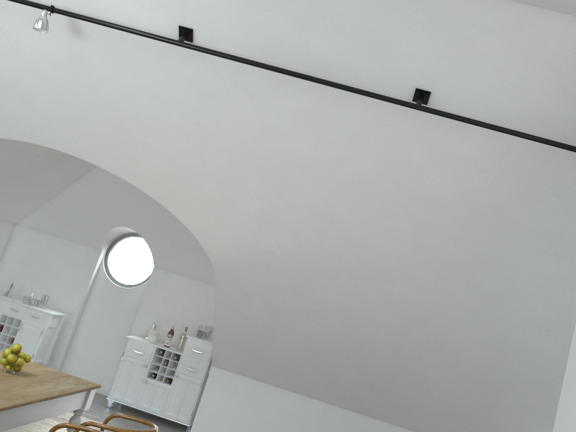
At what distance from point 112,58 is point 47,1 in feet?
2.17

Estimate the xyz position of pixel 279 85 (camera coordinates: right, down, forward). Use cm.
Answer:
(-7, -104, 495)

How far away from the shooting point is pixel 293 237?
19.9ft

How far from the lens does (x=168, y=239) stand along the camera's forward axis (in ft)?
28.5

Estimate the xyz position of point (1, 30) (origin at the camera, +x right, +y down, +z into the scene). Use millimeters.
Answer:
(-2456, -1597, 5423)

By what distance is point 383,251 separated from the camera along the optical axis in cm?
583

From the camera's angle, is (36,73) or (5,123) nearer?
(36,73)

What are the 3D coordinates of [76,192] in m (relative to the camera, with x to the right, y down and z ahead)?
(-2.88, -0.32, 8.66)

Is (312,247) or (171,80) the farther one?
(312,247)

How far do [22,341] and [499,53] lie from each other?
22.9 feet

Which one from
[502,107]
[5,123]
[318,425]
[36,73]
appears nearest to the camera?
[502,107]

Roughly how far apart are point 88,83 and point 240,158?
58.3 inches

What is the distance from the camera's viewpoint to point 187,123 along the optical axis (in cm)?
550

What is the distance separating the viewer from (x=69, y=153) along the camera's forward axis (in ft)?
20.4

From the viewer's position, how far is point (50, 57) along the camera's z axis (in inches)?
215

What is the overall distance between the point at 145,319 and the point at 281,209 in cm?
396

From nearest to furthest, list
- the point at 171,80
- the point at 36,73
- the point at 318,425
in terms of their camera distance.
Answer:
the point at 171,80 < the point at 36,73 < the point at 318,425

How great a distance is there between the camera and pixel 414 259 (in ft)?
18.9

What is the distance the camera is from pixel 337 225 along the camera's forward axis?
5.79 meters

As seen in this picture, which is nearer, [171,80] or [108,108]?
[171,80]

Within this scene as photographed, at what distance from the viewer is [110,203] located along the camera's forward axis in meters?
8.59

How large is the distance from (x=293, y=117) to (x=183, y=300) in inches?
181

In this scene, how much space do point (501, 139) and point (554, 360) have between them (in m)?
2.67
